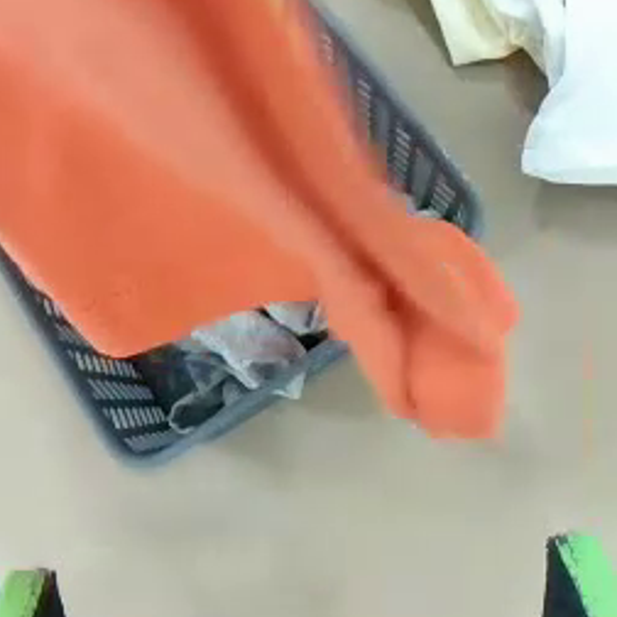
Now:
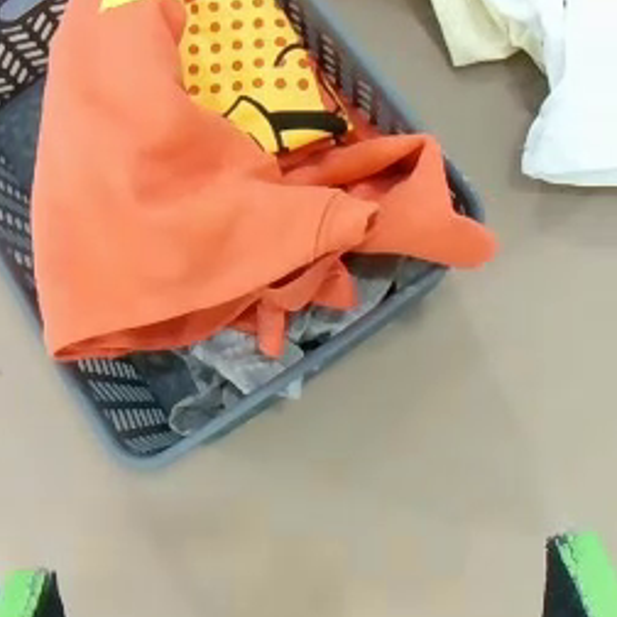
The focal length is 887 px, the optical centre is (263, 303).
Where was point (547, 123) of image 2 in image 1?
[546, 121]
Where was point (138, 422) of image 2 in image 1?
[137, 420]
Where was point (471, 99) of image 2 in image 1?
[470, 97]
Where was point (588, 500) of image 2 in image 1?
[585, 501]
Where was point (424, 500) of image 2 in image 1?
[423, 499]
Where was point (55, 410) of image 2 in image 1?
[53, 409]
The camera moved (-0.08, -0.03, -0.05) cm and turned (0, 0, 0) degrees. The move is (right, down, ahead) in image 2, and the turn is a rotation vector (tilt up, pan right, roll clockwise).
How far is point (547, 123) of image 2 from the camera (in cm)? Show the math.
In image 1: (546, 121)
Lens distortion: too large to triangulate
Estimated depth ≈ 50.5 cm
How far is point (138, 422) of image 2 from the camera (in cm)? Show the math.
In image 1: (137, 420)
Lens distortion: small
Without the rotation = (137, 420) rotated by (0, 0, 0) degrees = (137, 420)
Shift in y = 420 - 422 = -2 px, too small to triangulate
Estimated depth ≈ 48.8 cm
